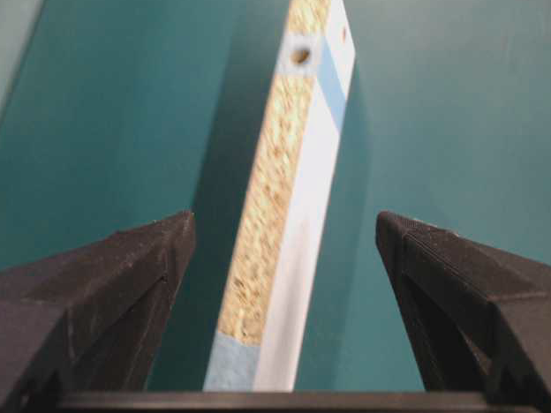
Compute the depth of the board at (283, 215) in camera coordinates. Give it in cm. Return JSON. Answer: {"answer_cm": 17.8}
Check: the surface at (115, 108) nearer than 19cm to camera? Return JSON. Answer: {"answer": false}
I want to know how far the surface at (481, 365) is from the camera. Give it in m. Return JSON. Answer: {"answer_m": 0.106}
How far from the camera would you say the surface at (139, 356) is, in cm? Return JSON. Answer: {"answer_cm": 12.1}
